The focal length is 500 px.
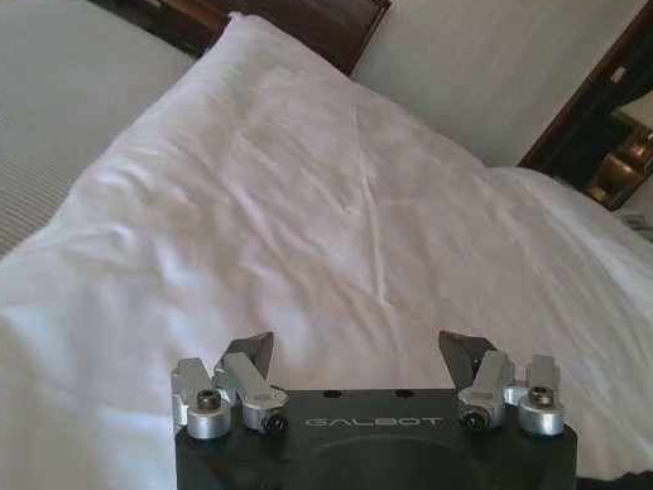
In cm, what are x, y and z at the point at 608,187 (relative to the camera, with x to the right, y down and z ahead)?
(146.0, -29.8, 254.3)

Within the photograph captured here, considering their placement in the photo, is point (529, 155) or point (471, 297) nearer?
point (471, 297)

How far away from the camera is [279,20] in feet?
9.44

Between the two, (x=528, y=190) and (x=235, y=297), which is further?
(x=528, y=190)

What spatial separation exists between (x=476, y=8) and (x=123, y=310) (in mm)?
3564

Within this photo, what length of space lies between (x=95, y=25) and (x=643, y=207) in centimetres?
263.4

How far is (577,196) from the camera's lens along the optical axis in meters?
1.86

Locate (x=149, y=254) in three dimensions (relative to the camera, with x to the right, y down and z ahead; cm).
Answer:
(-13.7, 0.7, 38.8)

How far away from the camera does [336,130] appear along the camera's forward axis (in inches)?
36.59

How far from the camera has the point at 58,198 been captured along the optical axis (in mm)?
670

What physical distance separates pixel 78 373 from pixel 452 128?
3.70m

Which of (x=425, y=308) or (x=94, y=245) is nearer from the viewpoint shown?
(x=94, y=245)

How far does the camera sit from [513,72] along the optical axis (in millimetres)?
3499

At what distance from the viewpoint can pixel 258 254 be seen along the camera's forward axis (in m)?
0.48

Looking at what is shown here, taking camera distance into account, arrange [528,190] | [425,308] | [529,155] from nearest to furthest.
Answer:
1. [425,308]
2. [528,190]
3. [529,155]

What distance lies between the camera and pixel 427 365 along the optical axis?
1.513 feet

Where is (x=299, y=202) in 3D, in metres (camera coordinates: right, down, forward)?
(-0.032, -0.052, 0.616)

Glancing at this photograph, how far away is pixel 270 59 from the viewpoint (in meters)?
1.18

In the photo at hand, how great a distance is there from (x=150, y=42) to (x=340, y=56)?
1766mm

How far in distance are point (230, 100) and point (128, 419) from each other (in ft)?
2.05

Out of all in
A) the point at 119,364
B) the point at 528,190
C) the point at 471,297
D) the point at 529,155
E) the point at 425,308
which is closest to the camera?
the point at 119,364

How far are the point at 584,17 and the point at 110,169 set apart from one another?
375.2 cm

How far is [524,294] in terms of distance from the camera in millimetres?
793
